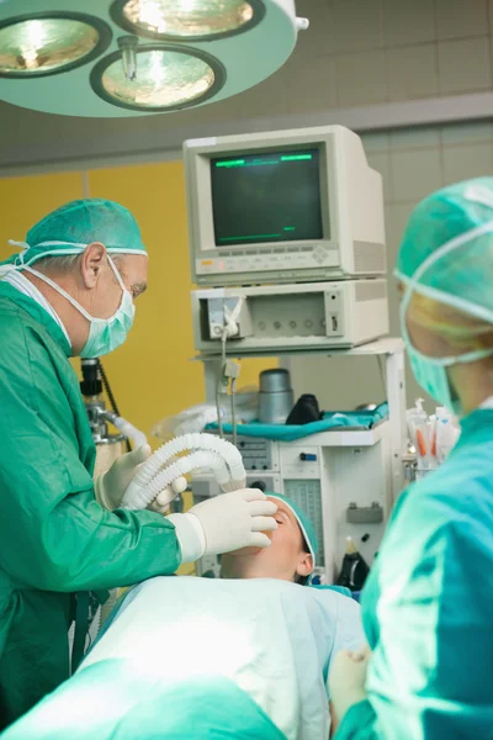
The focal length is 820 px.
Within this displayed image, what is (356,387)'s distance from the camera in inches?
176

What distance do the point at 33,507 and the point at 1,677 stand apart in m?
0.40

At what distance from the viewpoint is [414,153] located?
14.2ft

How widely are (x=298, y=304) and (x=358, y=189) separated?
1.44ft

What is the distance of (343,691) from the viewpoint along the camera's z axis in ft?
3.71

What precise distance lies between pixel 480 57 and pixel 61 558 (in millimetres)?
3693

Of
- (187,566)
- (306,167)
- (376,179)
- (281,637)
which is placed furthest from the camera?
(187,566)

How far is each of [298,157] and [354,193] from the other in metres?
0.23

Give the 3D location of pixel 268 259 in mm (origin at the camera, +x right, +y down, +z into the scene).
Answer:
(70, -361, 2693)

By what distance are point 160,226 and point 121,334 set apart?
9.09 feet

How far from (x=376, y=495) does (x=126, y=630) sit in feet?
4.69

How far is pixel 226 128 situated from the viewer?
4.51m

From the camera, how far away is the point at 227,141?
2.68m

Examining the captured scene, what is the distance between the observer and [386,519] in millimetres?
2805

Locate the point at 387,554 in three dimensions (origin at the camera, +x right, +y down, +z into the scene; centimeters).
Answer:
(17, 22, 97)

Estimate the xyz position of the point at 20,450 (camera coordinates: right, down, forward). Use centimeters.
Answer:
(-41, 15, 149)

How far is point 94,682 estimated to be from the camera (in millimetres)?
1362

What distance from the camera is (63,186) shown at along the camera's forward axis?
4840 millimetres

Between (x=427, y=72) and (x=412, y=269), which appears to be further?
(x=427, y=72)

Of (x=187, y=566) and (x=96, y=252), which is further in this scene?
(x=187, y=566)

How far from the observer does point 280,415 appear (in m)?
2.83

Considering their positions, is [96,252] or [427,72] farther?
[427,72]

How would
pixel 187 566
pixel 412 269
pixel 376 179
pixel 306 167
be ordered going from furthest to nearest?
pixel 187 566
pixel 376 179
pixel 306 167
pixel 412 269
